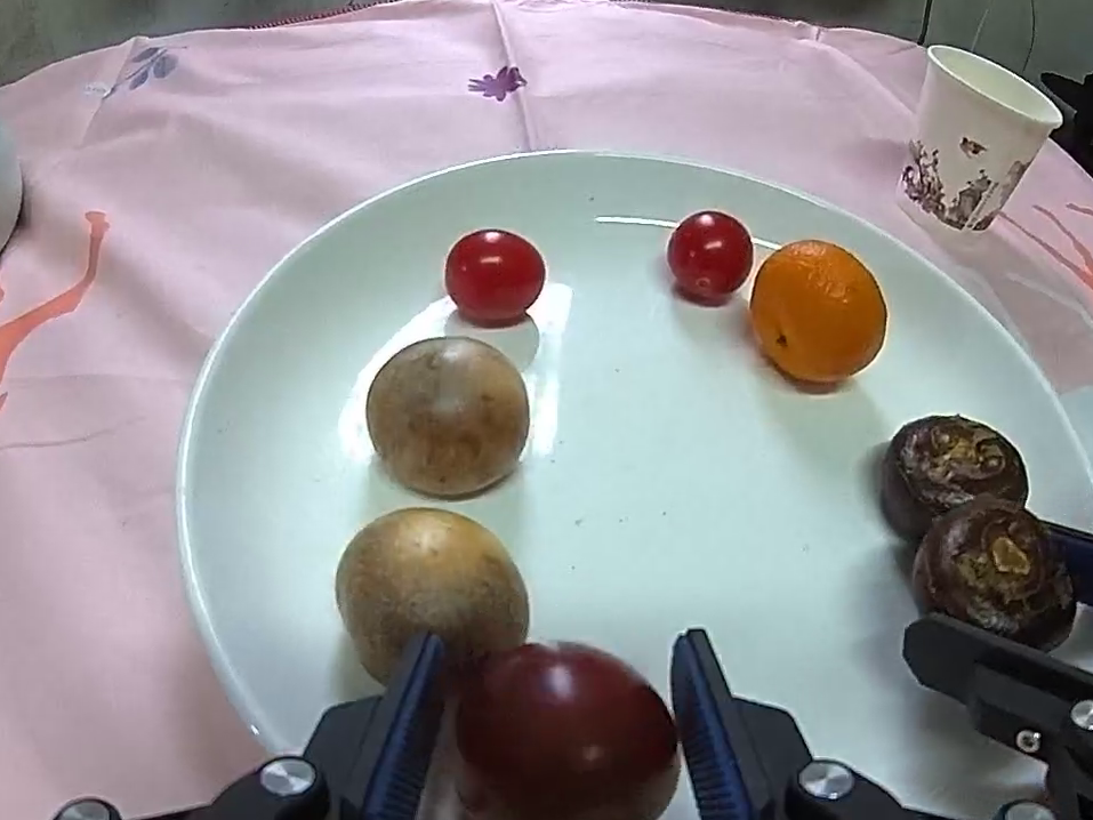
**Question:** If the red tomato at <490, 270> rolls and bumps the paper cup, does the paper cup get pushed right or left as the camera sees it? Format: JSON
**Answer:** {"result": "right"}

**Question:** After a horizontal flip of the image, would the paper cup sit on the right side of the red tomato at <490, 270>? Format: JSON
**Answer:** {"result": "no"}

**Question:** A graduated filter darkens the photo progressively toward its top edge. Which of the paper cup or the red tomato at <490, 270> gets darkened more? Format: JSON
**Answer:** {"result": "the paper cup"}

